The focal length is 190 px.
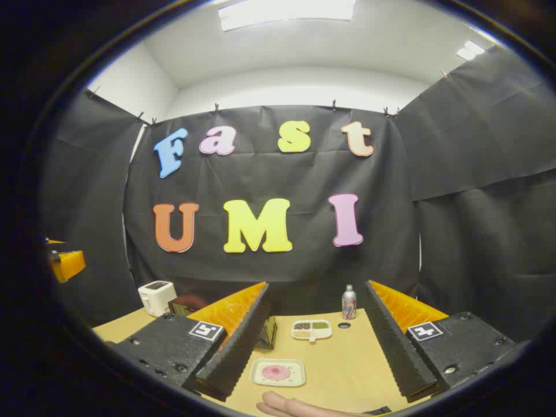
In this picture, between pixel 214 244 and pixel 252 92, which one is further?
pixel 252 92

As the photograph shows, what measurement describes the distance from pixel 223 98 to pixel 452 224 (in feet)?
5.598

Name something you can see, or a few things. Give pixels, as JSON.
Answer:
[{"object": "small tray", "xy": [291, 381]}, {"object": "tabletop", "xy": [344, 370]}]

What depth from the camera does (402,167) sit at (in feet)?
2.961

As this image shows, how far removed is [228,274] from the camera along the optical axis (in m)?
0.913

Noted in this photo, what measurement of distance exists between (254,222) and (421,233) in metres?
0.900

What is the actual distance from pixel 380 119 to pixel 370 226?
2.724 feet

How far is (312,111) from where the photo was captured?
3.435 ft

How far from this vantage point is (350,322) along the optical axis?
61.4 centimetres

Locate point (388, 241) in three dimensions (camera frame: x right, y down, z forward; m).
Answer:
(0.581, 0.204, 0.852)

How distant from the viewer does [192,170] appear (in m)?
1.013

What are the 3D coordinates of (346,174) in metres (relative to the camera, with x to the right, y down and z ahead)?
(0.362, -0.212, 0.949)

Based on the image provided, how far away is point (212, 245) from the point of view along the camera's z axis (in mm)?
937

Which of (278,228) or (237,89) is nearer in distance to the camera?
(278,228)

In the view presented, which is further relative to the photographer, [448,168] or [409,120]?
[409,120]

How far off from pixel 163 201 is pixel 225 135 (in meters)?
0.576

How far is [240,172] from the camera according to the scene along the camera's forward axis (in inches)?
39.55

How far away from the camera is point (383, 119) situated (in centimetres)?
99.3
